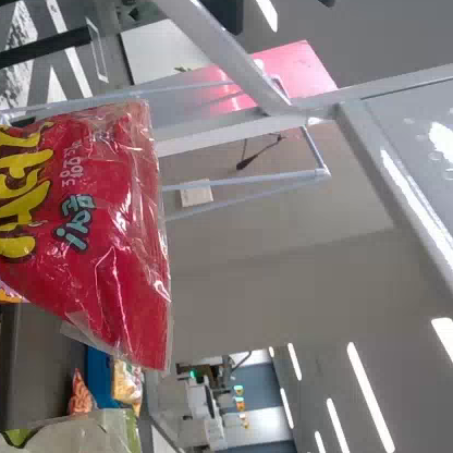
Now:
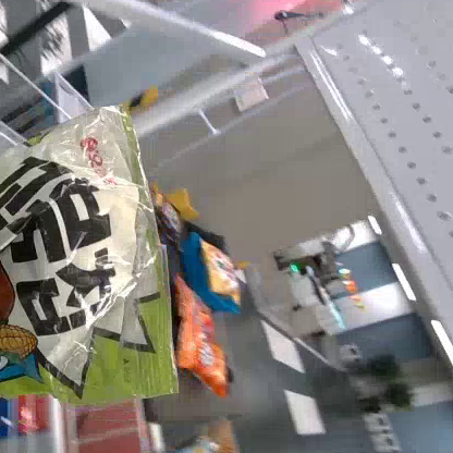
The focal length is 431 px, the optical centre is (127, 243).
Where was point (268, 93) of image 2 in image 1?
[214, 195]
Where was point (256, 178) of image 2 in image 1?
[185, 278]
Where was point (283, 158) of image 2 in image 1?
[216, 265]
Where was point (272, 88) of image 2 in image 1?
[221, 190]
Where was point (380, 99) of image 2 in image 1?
out of view
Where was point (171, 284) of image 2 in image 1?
[67, 381]
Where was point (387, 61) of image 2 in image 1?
out of view
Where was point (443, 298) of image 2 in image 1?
out of view
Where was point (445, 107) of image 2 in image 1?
out of view
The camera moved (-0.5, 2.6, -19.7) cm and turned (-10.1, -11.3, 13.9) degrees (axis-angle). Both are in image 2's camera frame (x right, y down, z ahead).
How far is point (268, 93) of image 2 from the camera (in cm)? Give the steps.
In image 1: (214, 195)
Lens distortion: small
Corrected for the turn = (214, 195) rotated by (10.1, 11.3, -13.9) degrees = (287, 78)
Disparity in x = 287 - 268 = 19 px
Pixels from centre = 287 - 127 = 160 px
Depth = (focal length · move right - pixels from centre · move ahead) / disparity = (431 · (-0.5) - 160 · (-19.7)) / 19 = (-215.5 - (-3152)) / 19 = 2936.5 / 19 = 154.6 cm
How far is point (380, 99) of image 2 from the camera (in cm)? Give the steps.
In image 1: out of view, so can't triangulate
Depth by eye ≈ 36.6 cm
